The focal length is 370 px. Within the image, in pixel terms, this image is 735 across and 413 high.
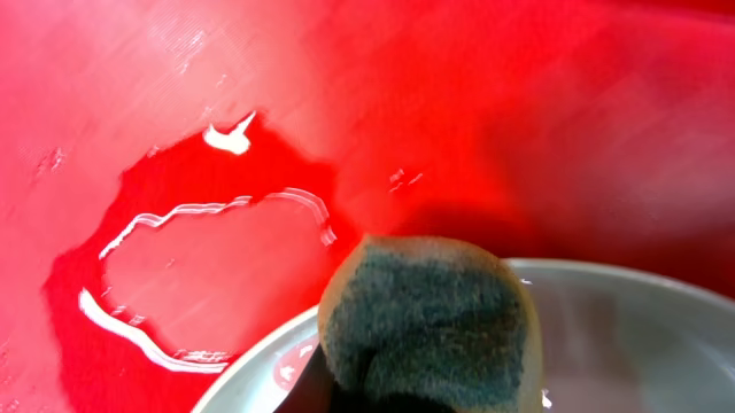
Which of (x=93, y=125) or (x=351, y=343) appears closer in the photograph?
(x=351, y=343)

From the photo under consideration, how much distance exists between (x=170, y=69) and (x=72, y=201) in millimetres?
46

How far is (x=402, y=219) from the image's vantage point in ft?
0.30

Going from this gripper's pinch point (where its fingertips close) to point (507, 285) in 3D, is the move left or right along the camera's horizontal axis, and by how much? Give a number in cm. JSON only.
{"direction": "right", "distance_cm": 3.0}

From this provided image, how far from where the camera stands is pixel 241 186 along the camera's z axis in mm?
94

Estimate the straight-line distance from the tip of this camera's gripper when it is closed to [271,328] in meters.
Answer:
0.03

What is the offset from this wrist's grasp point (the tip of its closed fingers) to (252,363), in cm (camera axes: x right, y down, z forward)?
(-3.1, 0.9, 0.8)

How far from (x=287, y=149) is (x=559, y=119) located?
64 millimetres

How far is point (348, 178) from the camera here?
9.2 cm

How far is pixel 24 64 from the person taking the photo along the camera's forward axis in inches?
3.58

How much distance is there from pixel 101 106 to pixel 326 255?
2.65 inches

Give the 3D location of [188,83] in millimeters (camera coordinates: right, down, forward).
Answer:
(-43, -30, 89)

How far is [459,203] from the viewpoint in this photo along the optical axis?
91 mm

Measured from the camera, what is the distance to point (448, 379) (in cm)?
6.8

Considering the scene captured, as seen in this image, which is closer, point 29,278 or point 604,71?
point 604,71

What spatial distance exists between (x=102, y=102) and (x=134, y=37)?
18 mm

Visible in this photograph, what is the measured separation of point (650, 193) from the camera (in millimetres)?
88

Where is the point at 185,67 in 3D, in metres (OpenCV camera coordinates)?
(-0.043, -0.033, 0.088)

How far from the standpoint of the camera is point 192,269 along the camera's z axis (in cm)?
10.1

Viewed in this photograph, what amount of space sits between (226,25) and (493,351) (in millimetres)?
91

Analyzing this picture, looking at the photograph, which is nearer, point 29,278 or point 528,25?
point 528,25

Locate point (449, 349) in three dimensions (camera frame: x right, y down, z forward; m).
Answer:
(0.015, 0.027, 0.071)

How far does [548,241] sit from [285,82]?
0.07 meters

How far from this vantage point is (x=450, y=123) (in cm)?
8.7
